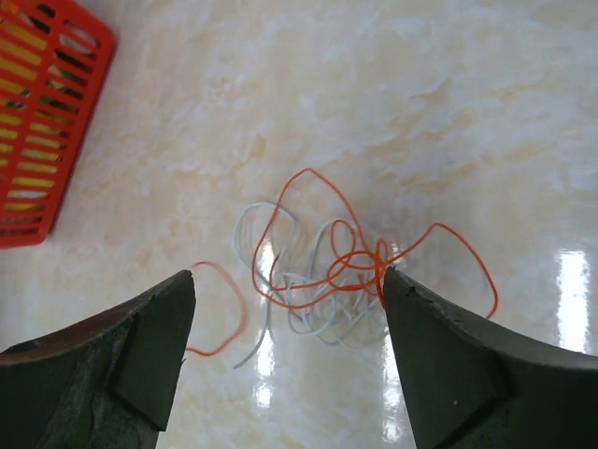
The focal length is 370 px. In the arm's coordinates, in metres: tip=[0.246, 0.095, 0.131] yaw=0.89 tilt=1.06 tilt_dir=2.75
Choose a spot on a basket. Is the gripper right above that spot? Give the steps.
Basket: at (57, 49)
Where the gripper would land: (370, 274)
Error right in the image ~ -0.276 m
Error up in the image ~ 0.207 m
Image right, in the arm's axes = (cos(yaw), sin(yaw)) = (cos(0.89), sin(0.89)) = (0.629, 0.777)
Image up, in the arm's axes = (-sin(yaw), cos(yaw)) = (-0.777, 0.629)
Move = error right * image right + error up * image up = -0.276 * (0.629, 0.777) + 0.207 * (-0.777, 0.629) = (-0.334, -0.084) m
Target = tip + move = (0.246, 0.095) + (-0.334, -0.084) = (-0.088, 0.011) m
Length of the move = sqrt((-0.334)**2 + (-0.084)**2) = 0.344 m
Lined up (within 0.02 m)? 0.344 >= 0.02, so no
